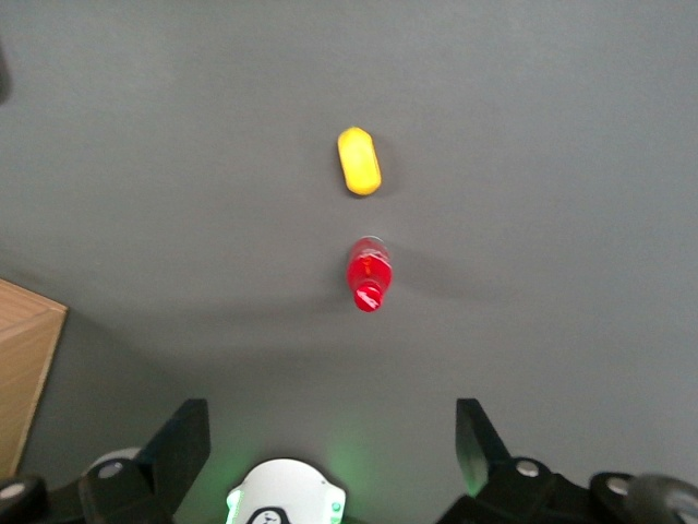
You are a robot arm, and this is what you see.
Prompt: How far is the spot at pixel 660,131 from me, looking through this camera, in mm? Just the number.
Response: 533

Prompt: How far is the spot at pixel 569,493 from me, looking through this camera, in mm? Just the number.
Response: 94

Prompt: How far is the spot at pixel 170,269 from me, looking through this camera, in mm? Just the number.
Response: 592

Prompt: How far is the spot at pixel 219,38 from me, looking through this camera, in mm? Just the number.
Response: 515

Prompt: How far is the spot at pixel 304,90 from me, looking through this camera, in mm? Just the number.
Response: 528

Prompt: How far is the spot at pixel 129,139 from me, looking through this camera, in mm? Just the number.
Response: 548

